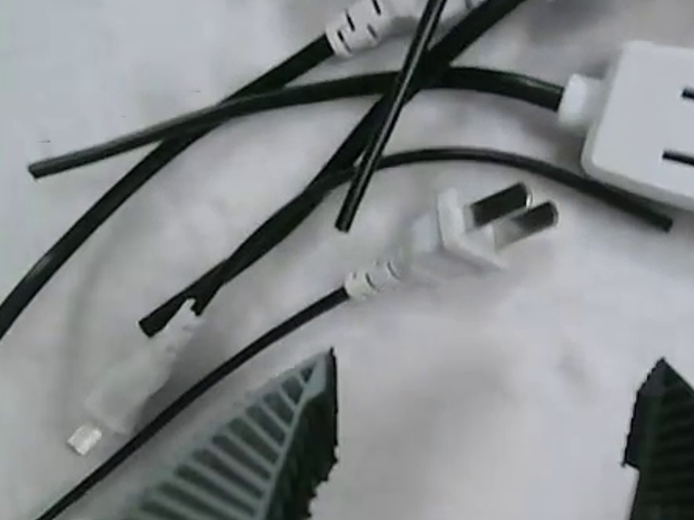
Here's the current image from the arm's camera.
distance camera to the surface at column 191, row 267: 19.4 cm.
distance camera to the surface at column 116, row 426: 19.8 cm.
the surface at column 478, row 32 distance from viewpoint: 14.9 cm.
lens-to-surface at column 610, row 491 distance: 16.7 cm.
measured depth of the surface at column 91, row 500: 21.5 cm.
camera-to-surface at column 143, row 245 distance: 19.8 cm.
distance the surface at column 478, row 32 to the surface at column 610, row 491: 11.1 cm.
